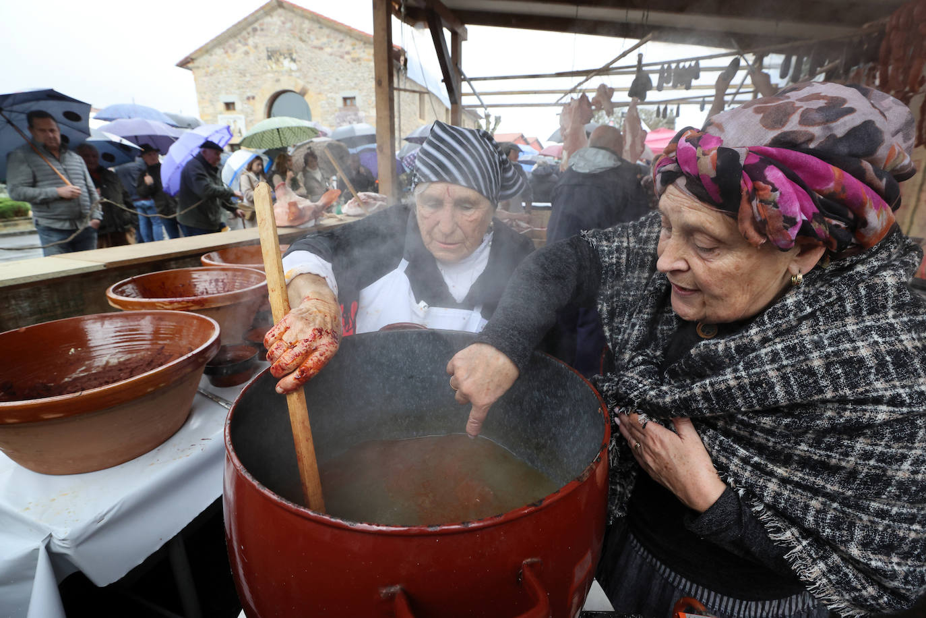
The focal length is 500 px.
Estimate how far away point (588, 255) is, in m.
0.887
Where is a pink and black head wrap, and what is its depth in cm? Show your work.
Position in the image: (801, 165)
Opposite edges: (653, 169), (912, 163)
Size in pixels = √((912 − 653)² + (169 − 163)²) = 259 px
Physical size ≈ 31.3 cm
Distance = focal length × physical size ÷ size in pixels = 500 × 31.3 ÷ 259 = 60.4 cm
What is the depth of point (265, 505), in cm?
49.6
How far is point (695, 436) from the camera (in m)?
0.728
